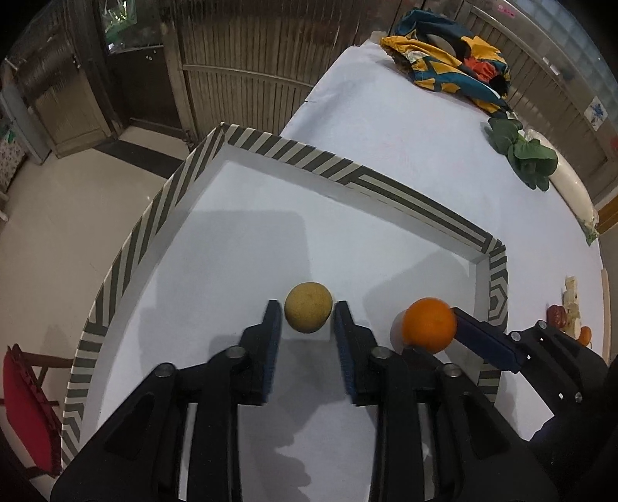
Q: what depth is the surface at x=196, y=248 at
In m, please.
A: 0.138 m
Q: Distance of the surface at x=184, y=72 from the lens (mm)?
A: 635 mm
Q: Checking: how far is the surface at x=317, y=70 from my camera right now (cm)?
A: 53.8 cm
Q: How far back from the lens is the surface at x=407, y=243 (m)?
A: 0.159 m
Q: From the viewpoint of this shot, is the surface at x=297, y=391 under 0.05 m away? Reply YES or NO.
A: NO
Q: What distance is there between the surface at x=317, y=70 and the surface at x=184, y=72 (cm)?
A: 54.6 cm
